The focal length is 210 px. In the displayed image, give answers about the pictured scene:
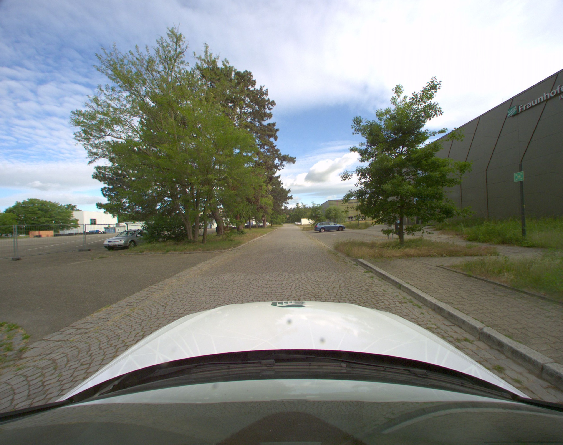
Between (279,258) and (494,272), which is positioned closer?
(494,272)

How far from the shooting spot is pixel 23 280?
705 cm

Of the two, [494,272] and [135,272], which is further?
[135,272]

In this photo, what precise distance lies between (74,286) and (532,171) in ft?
84.8

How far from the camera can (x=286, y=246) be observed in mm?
13801

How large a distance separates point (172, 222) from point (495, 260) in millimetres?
16842

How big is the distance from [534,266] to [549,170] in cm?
1676

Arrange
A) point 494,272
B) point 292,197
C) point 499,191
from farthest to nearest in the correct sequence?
point 292,197, point 499,191, point 494,272

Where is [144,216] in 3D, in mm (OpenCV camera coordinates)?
(-13667, -454, 20364)

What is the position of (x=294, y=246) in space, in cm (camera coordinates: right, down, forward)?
(60, 162, 1342)

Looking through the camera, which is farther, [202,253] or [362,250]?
[202,253]

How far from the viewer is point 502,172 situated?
17.2 meters

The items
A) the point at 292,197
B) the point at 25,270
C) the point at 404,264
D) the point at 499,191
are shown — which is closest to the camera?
the point at 404,264

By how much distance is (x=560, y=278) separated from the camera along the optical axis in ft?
11.6

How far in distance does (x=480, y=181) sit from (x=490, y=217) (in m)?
5.75

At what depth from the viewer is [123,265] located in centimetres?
929

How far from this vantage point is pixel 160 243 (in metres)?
15.1

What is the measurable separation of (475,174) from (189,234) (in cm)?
2556

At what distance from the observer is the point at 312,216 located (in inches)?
1641

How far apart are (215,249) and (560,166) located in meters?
22.5

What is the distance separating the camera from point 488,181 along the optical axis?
1837 cm

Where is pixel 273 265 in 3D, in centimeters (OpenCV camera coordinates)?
(-44, 157, 756)

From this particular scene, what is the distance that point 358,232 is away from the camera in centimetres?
2464
